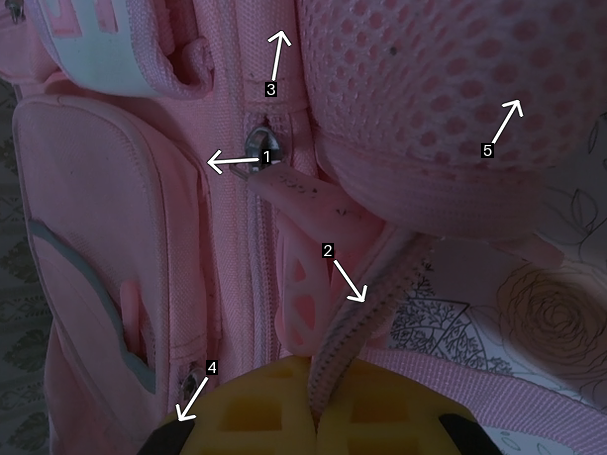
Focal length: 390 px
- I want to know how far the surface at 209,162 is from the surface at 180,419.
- Roughly 2.7 in
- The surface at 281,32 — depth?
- Roughly 3.1 in
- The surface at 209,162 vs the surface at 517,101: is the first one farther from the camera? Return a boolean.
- True
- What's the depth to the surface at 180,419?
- Roughly 2.5 in
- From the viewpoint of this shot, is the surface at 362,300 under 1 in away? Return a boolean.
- False
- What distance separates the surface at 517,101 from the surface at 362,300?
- Roughly 1.4 in
